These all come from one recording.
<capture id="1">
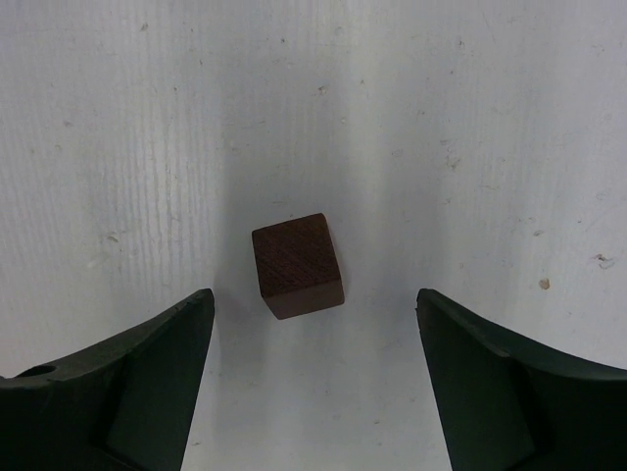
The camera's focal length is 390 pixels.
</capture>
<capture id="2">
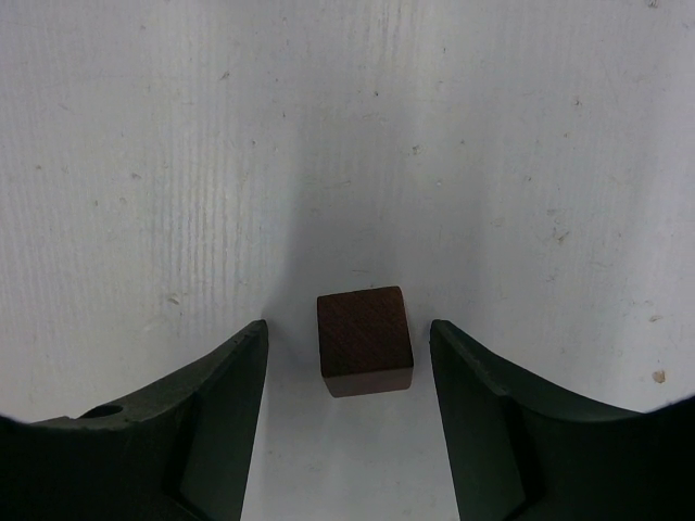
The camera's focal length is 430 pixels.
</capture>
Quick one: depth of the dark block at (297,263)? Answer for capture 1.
around 142 millimeters

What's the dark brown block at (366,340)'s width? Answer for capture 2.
around 29 millimeters

